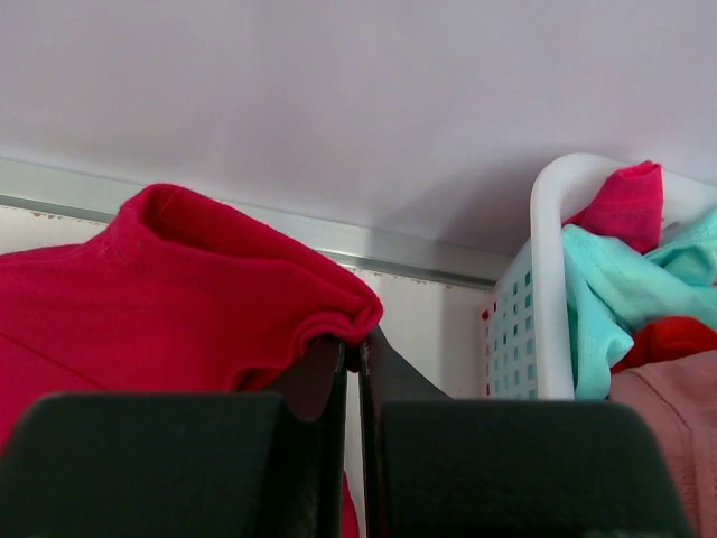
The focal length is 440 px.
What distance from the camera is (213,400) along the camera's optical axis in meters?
0.04

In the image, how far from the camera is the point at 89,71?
17.3 cm

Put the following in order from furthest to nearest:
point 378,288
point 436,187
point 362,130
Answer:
point 378,288 > point 436,187 > point 362,130

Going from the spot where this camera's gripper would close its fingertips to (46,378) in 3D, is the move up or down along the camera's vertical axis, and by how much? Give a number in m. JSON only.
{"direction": "down", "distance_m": 0.025}

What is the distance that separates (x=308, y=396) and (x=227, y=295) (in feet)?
0.26

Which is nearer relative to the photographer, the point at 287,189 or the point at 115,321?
the point at 115,321

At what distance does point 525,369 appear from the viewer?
0.596 ft

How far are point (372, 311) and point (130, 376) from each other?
0.10 meters

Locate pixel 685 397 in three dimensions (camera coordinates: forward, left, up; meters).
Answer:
(0.144, -0.108, -0.043)

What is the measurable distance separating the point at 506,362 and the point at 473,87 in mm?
123

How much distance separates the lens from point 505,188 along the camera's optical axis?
0.765ft

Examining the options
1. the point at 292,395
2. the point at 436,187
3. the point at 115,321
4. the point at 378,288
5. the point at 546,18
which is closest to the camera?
the point at 292,395

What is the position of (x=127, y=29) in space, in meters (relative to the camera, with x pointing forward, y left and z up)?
(0.154, 0.083, 0.085)

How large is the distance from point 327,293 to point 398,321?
12.6cm

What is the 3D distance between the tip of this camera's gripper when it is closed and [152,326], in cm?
7.4

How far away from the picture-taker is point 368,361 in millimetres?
97

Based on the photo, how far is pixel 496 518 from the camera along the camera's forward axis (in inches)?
1.12

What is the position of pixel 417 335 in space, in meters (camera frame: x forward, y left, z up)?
(0.254, -0.033, -0.039)

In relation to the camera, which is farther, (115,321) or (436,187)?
(436,187)

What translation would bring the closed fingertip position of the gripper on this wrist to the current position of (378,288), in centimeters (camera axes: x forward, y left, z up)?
(10.8, -1.3, 0.6)

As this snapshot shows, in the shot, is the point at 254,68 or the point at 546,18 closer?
the point at 546,18

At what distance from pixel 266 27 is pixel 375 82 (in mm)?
45

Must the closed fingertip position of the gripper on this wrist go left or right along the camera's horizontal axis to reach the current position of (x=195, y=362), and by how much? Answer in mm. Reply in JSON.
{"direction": "left", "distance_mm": 57}

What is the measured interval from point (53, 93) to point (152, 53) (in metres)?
0.06

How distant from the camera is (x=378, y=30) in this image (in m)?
0.15

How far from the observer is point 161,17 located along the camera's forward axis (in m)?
0.15

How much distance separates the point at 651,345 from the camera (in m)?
0.19
